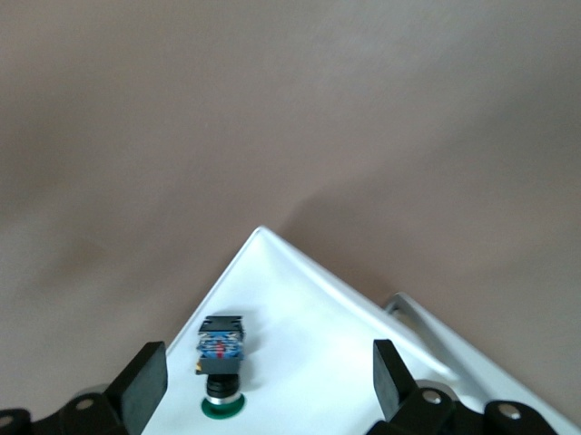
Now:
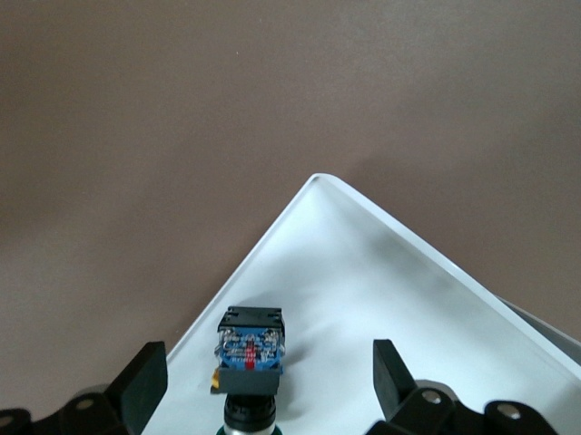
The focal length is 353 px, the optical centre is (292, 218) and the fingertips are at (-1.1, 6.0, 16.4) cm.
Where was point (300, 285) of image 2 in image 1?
[254, 299]
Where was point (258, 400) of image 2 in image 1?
[226, 377]
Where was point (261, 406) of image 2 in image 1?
[229, 381]
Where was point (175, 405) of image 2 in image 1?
[173, 383]
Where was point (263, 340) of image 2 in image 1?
[227, 339]
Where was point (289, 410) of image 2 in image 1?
[251, 383]
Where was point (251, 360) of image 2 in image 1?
[221, 352]
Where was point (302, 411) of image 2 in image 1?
[261, 384]
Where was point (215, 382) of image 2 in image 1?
[198, 367]
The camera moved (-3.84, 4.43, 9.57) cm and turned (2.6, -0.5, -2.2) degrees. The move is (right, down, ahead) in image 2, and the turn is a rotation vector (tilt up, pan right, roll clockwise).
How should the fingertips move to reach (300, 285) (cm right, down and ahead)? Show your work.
Same point in image 1: (254, 299)
Lens distortion: small
With the camera's turn undone = (254, 299) rotated by (-2.6, 0.5, 2.2) degrees = (253, 314)
Shift in x = 253 - 300 = -47 px
Pixels from centre = 253 - 292 = -39 px
Depth = (focal length * move right - pixels from centre * move ahead) / shift = (353 * (-3.84) - (-39) * 9.57) / (-47) = (-1355.52 - (-373.23)) / (-47) = -982.29 / (-47) = 20.9 cm
Right of the camera = (x - centre x) * depth / focal length = (300 - 292) * 20.9 / 353 = 0.5 cm
Down from the camera = (y - centre y) * depth / focal length = (285 - 218) * 20.9 / 353 = 4.0 cm
From the fingertips = (right, down, depth) - fingertips = (0.5, 4.0, 20.9) - (-1.1, 6.0, 16.4) = (1.6, -2.0, 4.5) cm
Between the fingers? no
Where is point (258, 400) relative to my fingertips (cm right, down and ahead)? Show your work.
Same point in image 1: (226, 377)
Lens distortion: small
With the camera's turn undone = (226, 377) rotated by (-2.6, 0.5, 2.2) degrees = (221, 394)
Shift in x = 221 - 258 = -37 px
Pixels from centre = 221 - 292 = -71 px
Depth = (focal length * move right - pixels from centre * move ahead) / shift = (353 * (-3.84) - (-71) * 9.57) / (-37) = (-1355.52 - (-679.47)) / (-37) = -676.05 / (-37) = 18.3 cm
Right of the camera = (x - centre x) * depth / focal length = (258 - 292) * 18.3 / 353 = -1.8 cm
Down from the camera = (y - centre y) * depth / focal length = (400 - 218) * 18.3 / 353 = 9.4 cm
From the fingertips = (right, down, depth) - fingertips = (-1.8, 9.4, 18.3) - (-1.1, 6.0, 16.4) = (-0.7, 3.4, 1.9) cm
Between the fingers? no
